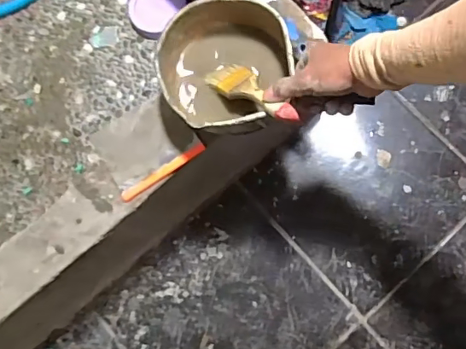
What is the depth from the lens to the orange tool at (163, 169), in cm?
63.4
